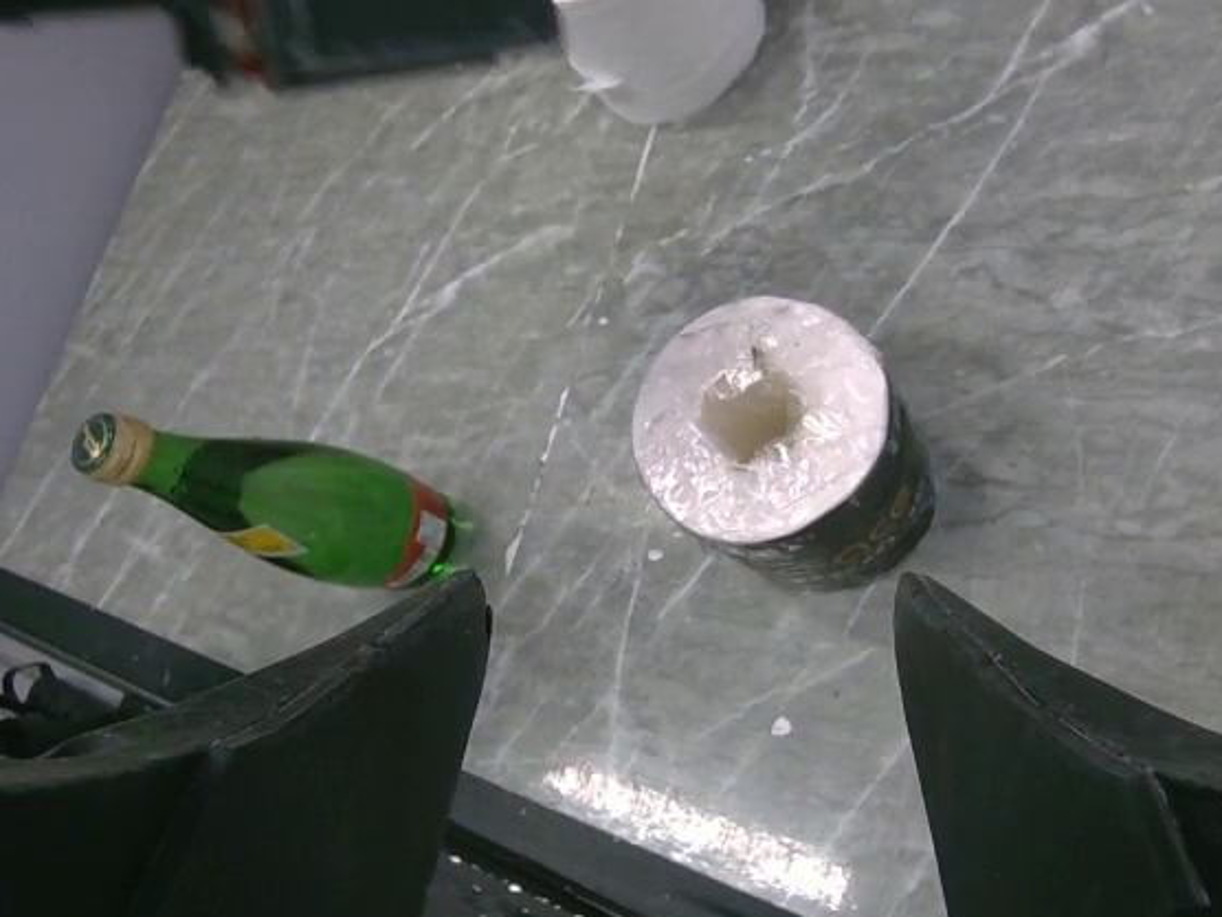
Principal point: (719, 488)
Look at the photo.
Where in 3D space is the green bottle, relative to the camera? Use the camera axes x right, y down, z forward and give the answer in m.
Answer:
-0.183, 0.013, 0.414
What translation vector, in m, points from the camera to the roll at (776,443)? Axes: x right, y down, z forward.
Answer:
0.021, -0.016, 0.311
